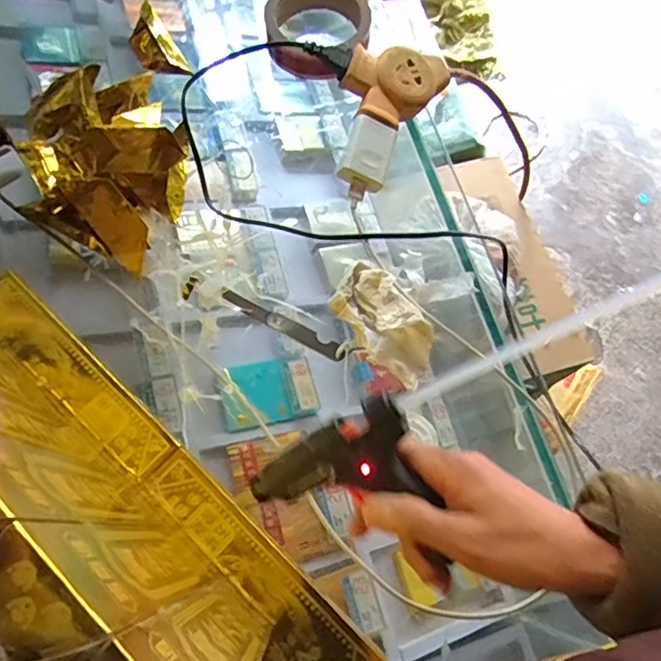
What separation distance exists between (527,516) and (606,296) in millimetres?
1215

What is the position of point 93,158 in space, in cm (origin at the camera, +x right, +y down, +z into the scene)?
(-18.9, -13.7, 46.0)

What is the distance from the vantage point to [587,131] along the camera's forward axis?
1.507 metres

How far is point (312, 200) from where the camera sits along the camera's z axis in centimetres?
69.9

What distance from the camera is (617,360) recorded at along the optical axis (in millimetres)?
1330

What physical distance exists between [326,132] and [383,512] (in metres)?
0.559

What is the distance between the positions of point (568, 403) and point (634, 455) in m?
0.487

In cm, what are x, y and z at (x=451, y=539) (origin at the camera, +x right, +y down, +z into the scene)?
(6.4, 11.0, 30.4)

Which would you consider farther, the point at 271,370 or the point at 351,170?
the point at 271,370

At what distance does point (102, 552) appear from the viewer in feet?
0.667

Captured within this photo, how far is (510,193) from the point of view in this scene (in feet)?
2.578

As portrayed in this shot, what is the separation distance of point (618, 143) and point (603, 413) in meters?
0.706

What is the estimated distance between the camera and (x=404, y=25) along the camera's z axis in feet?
2.781

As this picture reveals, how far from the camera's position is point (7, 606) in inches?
6.05

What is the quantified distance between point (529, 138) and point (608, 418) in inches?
29.30

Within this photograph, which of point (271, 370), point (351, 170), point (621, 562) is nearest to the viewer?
point (621, 562)

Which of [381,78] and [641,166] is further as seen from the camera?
[641,166]

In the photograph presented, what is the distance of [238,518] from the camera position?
0.387m

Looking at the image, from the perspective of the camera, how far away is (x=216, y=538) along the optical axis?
0.384 m

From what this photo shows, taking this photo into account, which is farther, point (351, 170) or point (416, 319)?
point (351, 170)

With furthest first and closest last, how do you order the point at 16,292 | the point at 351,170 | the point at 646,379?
the point at 646,379, the point at 351,170, the point at 16,292

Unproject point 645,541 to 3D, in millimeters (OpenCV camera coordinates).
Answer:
(157, 105, 286)

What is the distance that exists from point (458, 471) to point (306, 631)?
149 millimetres
